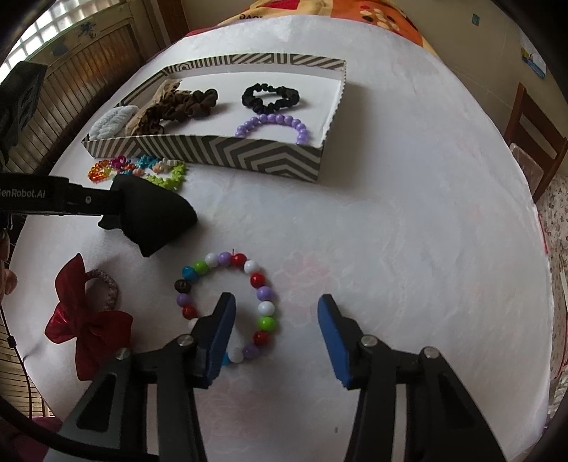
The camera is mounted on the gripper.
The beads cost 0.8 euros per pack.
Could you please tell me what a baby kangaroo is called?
A joey
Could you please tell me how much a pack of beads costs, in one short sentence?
A pack of beads costs 0.8 euros.
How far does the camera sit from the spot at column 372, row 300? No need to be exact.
12 centimetres.
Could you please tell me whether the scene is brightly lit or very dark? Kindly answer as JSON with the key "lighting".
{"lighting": "brightly lit"}
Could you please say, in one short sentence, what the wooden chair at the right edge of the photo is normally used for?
It is normally used for sitting on.
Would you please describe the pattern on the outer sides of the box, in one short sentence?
The sides of the box have a dark and light zigzag chevron pattern.
